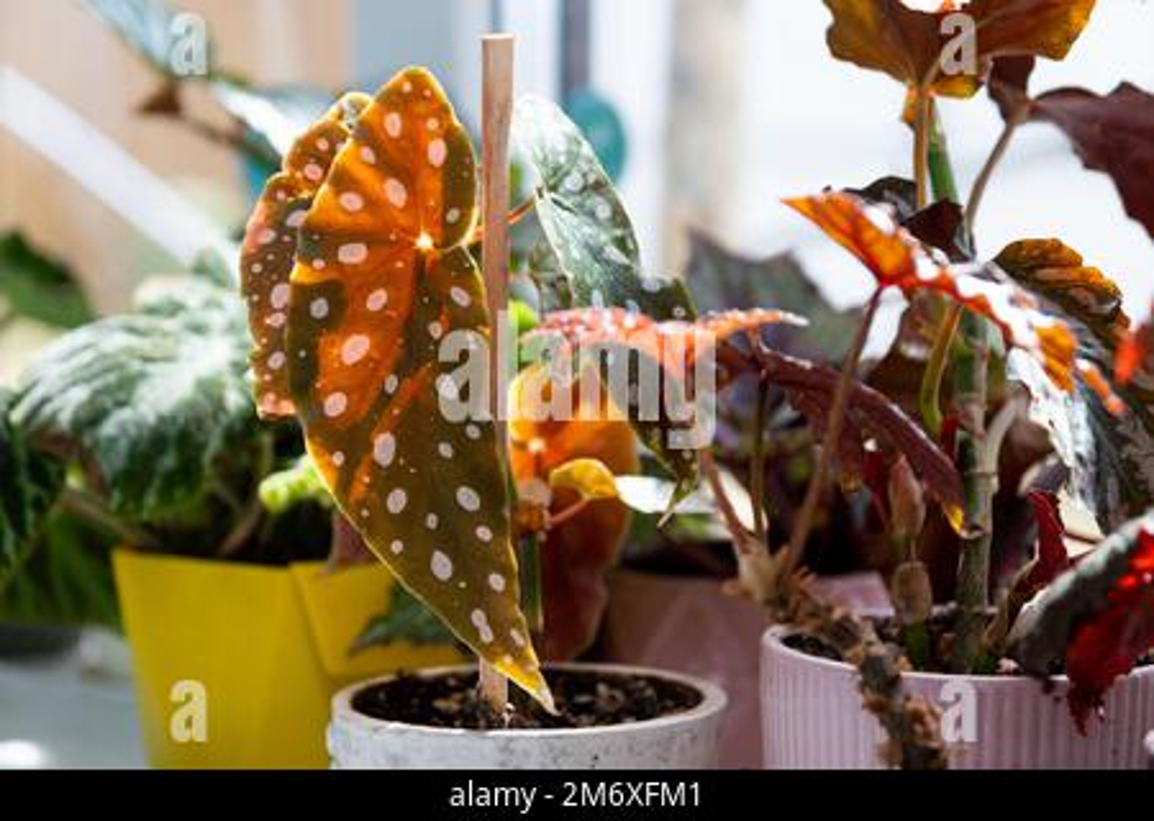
From end to end, how long is the spotted begonia leaf located at (x=396, y=368)?

7.0 in

From end to end, how long is the white ceramic pot located at (x=529, y=742)?

4.8 in

How far is it from the wooden plant stake located at (x=496, y=260) over to the spotted begonia leaf located at (x=396, y=368)?

2.8 in

The pink ceramic pot located at (x=709, y=640) and the spotted begonia leaf located at (x=396, y=368): which of them is farther from the lens?

the pink ceramic pot

Estimate the camera's range to the wooden plant stake located at (x=496, y=260).

34.2 in

